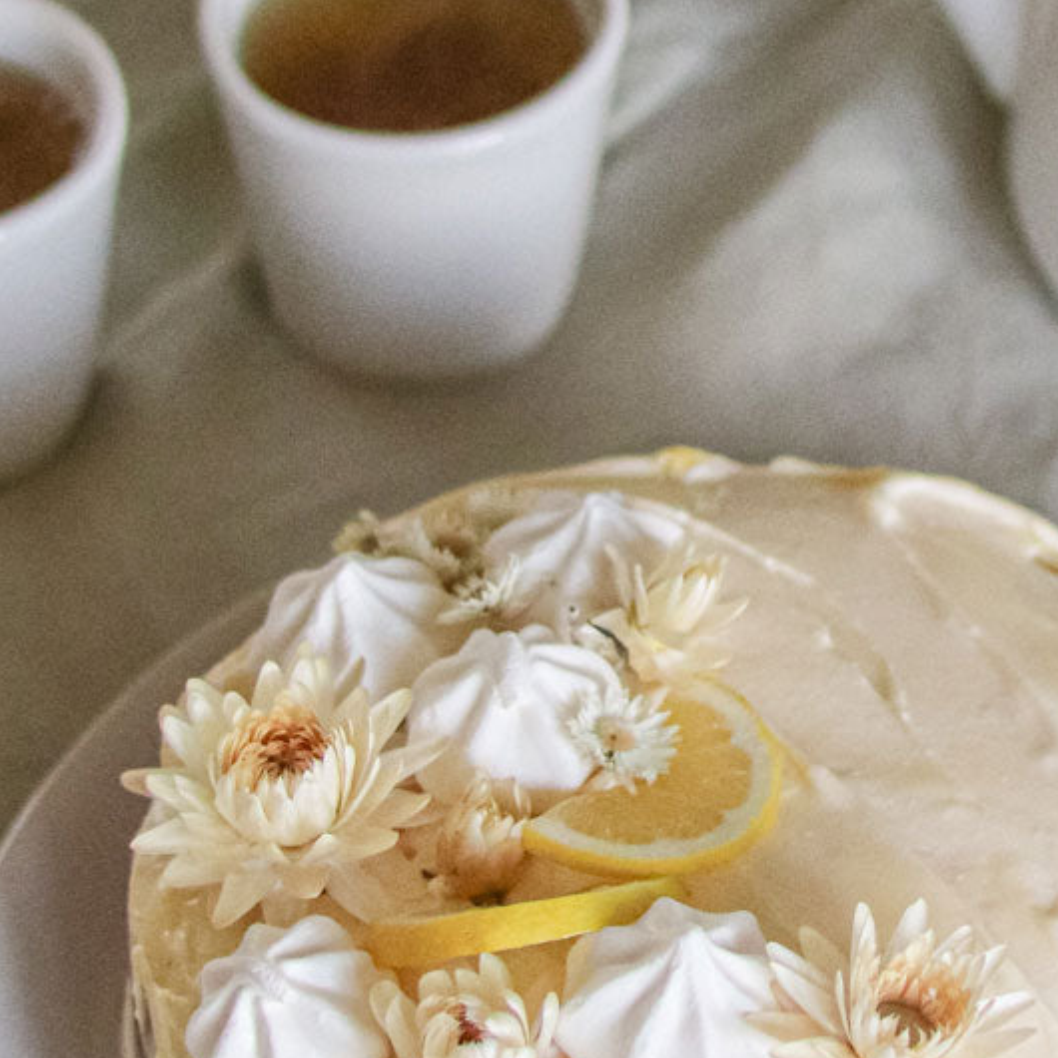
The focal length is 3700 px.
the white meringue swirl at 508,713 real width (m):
0.036
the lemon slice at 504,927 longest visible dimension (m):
0.047
